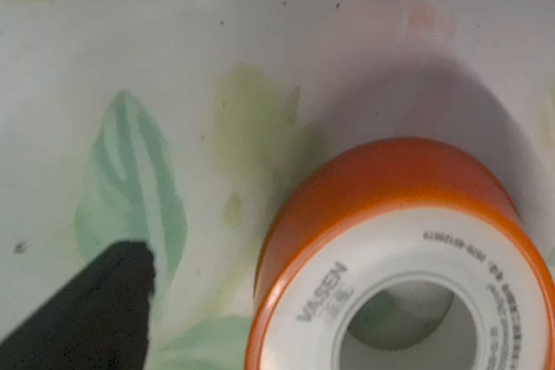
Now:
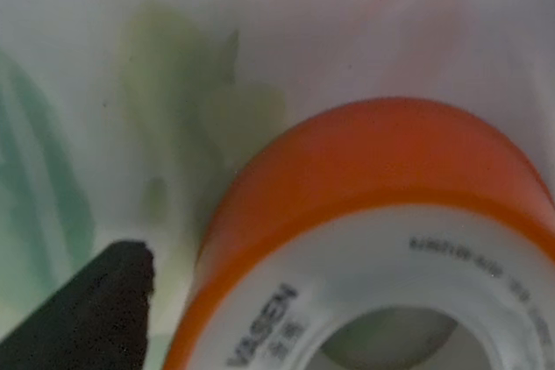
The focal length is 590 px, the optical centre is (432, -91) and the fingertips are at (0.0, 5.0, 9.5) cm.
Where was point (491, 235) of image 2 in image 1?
[480, 231]
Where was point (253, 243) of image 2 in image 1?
[315, 233]
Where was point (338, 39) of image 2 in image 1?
[370, 94]
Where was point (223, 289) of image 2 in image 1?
[295, 266]
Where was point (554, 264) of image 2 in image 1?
[523, 257]
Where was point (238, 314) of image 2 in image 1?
[306, 283]
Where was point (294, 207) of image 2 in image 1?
[345, 208]
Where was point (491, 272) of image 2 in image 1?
[478, 257]
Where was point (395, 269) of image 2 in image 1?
[413, 253]
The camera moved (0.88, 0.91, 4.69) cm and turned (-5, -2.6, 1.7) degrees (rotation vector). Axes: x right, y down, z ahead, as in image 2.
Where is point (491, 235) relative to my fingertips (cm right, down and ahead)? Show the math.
Same point in image 1: (480, 231)
Lens distortion: small, but non-square pixels can throw off triangulation
Depth by eye ≈ 8.8 cm
Right of the camera ≈ 0.9 cm
Down from the camera ≈ 4.5 cm
Offset = (right, down, depth) - fingertips = (0.9, 4.5, 8.8) - (0.0, 5.0, 9.5) = (0.9, -0.5, -0.7) cm
Between the fingers? yes
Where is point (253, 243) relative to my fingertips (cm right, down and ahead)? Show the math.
Same point in image 1: (315, 233)
Lens distortion: small
Without the rotation = (315, 233) rotated by (5, 2.6, -1.7) degrees = (355, 170)
Shift in x = 355 - 253 = 102 px
Pixels from centre = 355 - 432 = -77 px
Depth = (focal length · move right - pixels from centre · move ahead) / shift = (590 · 0.88 - (-77) · 4.69) / 102 = (519.2 - (-361.13)) / 102 = 880.33 / 102 = 8.6 cm
Right of the camera ≈ -2.6 cm
Down from the camera ≈ 4.5 cm
Offset = (right, down, depth) - fingertips = (-2.6, 4.5, 8.6) - (0.0, 5.0, 9.5) = (-2.6, -0.5, -0.9) cm
Between the fingers? maybe
